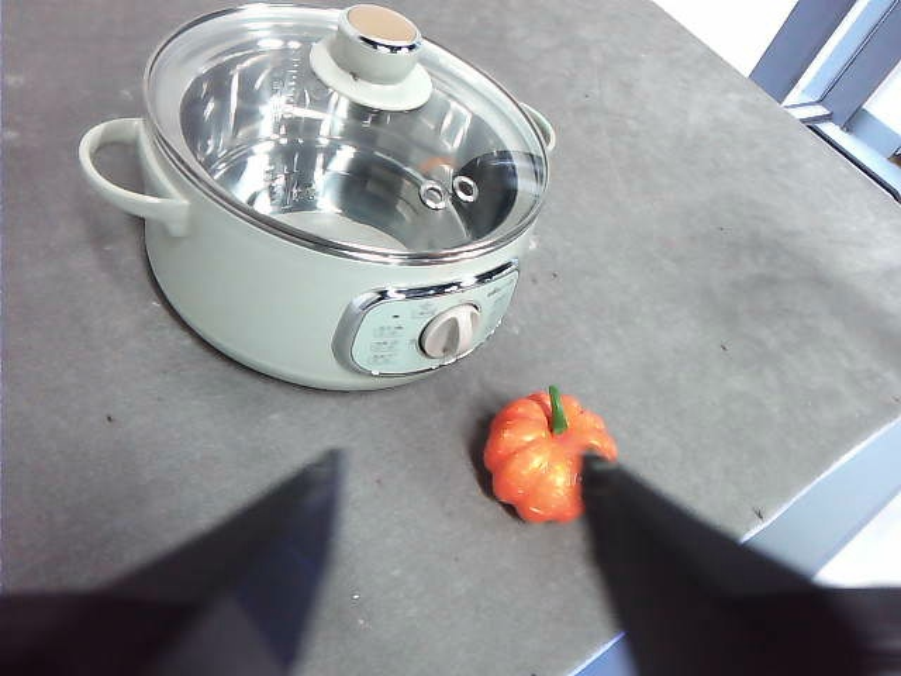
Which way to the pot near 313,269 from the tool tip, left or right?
left

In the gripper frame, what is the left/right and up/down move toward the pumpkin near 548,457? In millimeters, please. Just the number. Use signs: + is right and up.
[53, -129]

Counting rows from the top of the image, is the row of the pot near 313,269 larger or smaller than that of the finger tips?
smaller

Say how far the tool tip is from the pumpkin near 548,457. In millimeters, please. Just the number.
259

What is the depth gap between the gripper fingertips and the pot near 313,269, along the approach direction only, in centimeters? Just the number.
20.0

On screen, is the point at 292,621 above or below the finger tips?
below

